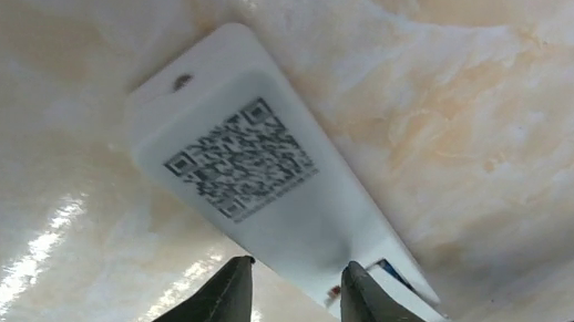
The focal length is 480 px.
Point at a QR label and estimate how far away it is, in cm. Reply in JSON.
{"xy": [244, 164], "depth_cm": 10.8}
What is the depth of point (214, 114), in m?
0.097
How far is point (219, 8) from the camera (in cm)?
10.2
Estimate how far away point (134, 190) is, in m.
0.130
